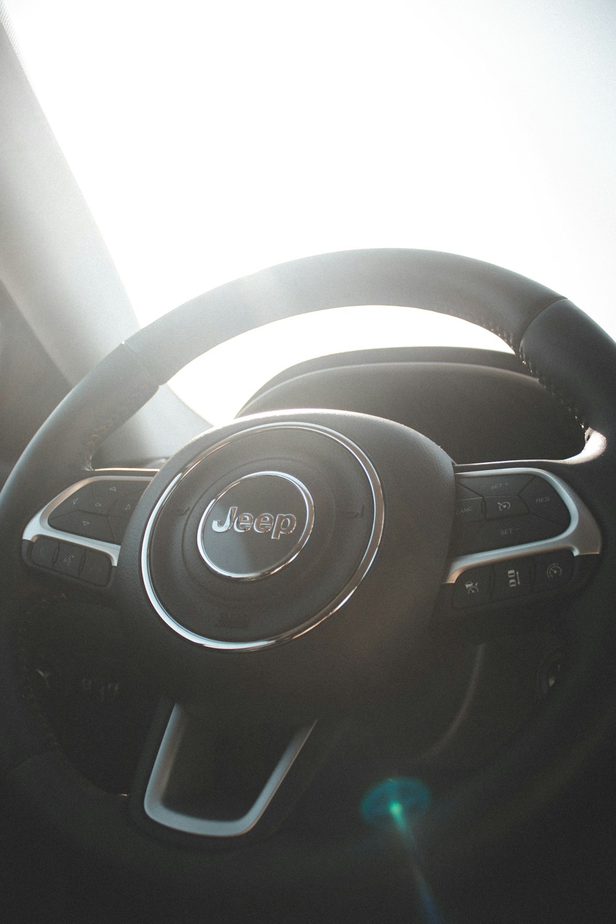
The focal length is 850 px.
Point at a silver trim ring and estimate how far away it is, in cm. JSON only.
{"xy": [331, 603], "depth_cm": 42.8}
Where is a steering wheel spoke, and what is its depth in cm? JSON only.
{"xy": [221, 774], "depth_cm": 49.1}
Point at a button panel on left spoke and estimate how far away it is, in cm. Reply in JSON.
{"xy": [84, 528], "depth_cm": 53.1}
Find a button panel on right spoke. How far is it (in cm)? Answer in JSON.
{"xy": [514, 578], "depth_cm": 41.2}
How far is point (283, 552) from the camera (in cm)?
44.9
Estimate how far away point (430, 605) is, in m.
0.424
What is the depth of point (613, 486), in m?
0.425
